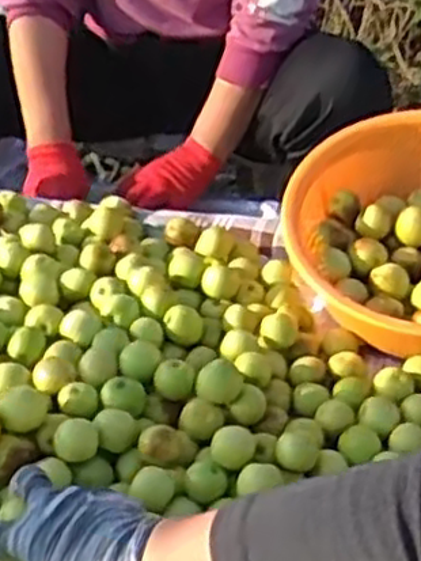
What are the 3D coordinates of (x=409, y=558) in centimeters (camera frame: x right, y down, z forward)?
(9.0, 12.6, 37.5)

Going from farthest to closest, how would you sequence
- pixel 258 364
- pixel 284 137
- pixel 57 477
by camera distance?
pixel 284 137, pixel 258 364, pixel 57 477

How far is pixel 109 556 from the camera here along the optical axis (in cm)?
48.0

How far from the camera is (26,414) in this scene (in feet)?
2.10

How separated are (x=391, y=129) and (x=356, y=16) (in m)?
1.38

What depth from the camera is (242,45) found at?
1.14m

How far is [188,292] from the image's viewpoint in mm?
798

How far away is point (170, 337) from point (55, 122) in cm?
52.3

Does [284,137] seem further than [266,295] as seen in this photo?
Yes

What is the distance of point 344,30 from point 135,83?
1.01 metres

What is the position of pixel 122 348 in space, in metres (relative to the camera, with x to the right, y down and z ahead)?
(-0.070, 0.056, 0.707)

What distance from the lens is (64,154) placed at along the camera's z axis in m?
1.16

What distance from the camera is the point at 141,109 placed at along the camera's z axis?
4.343 feet

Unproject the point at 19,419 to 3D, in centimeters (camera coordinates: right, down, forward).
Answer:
(-13.8, 10.2, 63.8)

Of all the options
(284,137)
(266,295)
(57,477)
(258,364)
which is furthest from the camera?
(284,137)

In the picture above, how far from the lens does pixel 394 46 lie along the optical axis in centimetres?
208.1

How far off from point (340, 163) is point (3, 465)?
41.8cm

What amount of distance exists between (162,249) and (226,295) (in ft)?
0.34

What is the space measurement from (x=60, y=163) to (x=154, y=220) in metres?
0.28

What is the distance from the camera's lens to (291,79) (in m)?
1.11

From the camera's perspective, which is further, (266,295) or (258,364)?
(266,295)

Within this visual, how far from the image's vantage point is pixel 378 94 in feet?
3.48

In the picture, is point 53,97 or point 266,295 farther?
point 53,97
